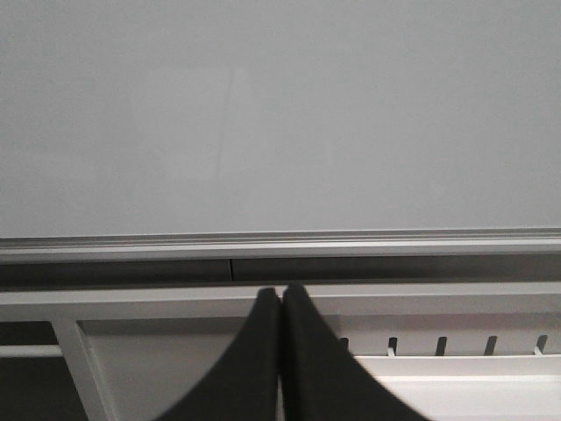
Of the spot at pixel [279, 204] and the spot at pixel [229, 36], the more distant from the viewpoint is the spot at pixel [279, 204].
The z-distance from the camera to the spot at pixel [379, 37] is 24.0 cm.
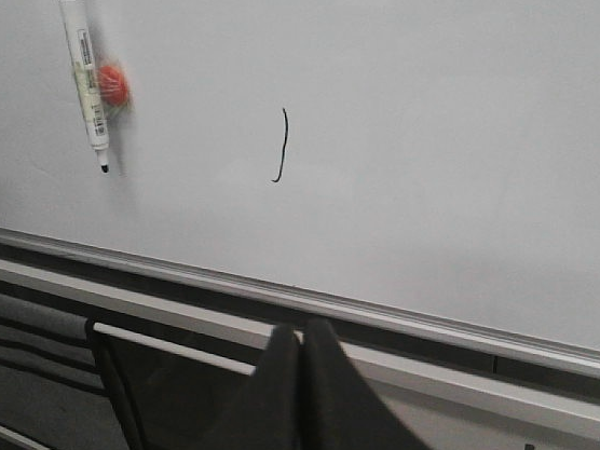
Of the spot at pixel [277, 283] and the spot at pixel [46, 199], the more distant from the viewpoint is the spot at pixel [46, 199].
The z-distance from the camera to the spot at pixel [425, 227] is 34.0 cm.
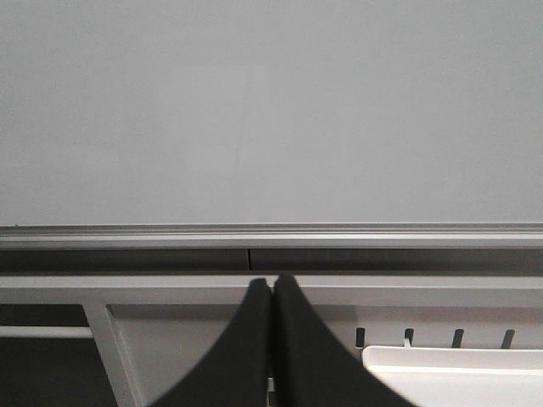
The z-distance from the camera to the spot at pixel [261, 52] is 24.8 cm.
